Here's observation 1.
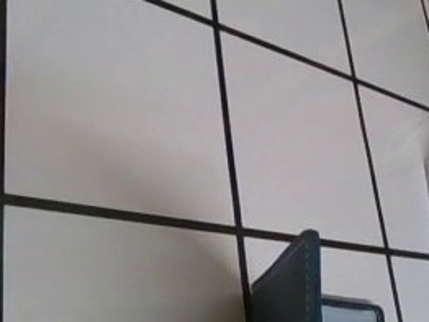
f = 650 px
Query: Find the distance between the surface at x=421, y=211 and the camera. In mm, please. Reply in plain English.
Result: The surface at x=421, y=211 appears at a camera distance of 360 mm.
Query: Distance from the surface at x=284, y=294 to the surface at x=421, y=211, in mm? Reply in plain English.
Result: Taking depth into account, the surface at x=421, y=211 and the surface at x=284, y=294 are 182 mm apart.
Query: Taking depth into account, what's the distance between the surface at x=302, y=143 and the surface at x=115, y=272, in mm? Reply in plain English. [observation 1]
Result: The real-world distance between the surface at x=302, y=143 and the surface at x=115, y=272 is approximately 128 mm.
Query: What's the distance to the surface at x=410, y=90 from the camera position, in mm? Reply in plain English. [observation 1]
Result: The z-distance from the camera to the surface at x=410, y=90 is 400 mm.
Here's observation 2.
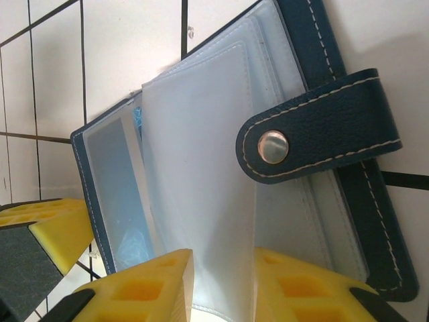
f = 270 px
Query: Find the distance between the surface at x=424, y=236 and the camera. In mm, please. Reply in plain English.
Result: The distance from the camera to the surface at x=424, y=236 comes out to 73 mm.
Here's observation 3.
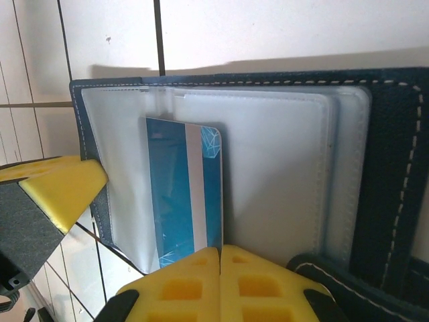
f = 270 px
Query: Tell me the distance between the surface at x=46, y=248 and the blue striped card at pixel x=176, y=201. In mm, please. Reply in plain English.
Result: The direct distance between the surface at x=46, y=248 and the blue striped card at pixel x=176, y=201 works out to 87 mm.
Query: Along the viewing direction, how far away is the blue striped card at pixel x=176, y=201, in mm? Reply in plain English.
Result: The blue striped card at pixel x=176, y=201 has a depth from the camera of 107 mm.
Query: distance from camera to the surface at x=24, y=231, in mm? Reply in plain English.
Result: The distance from the camera to the surface at x=24, y=231 is 135 mm.
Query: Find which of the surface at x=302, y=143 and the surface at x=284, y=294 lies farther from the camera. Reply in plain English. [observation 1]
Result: Out of the surface at x=302, y=143 and the surface at x=284, y=294, the one further from the camera is the surface at x=302, y=143.
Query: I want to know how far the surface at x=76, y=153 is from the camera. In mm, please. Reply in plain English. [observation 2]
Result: The distance from the camera to the surface at x=76, y=153 is 170 mm.
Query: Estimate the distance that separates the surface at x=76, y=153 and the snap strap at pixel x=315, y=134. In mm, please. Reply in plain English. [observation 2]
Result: The distance of the surface at x=76, y=153 from the snap strap at pixel x=315, y=134 is about 153 mm.
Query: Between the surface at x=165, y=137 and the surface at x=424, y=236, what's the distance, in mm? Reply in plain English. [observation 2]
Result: distance from the surface at x=165, y=137 to the surface at x=424, y=236 is roughly 98 mm
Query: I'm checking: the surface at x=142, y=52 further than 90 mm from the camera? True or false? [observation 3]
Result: true
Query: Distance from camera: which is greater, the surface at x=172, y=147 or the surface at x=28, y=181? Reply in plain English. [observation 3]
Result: As for the surface at x=172, y=147 and the surface at x=28, y=181, the farther away is the surface at x=28, y=181.
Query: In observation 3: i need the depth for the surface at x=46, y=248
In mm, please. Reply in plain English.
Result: From where the picture was taken, the surface at x=46, y=248 is about 141 mm away.
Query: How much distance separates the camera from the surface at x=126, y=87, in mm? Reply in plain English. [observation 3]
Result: Looking through the camera, the surface at x=126, y=87 is about 118 mm away.
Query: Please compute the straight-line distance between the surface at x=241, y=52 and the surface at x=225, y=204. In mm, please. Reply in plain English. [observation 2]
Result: Straight-line distance, the surface at x=241, y=52 to the surface at x=225, y=204: 56 mm.
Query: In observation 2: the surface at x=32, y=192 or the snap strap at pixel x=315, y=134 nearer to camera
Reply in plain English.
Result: Of the snap strap at pixel x=315, y=134 and the surface at x=32, y=192, the one nearer the lens is the snap strap at pixel x=315, y=134.
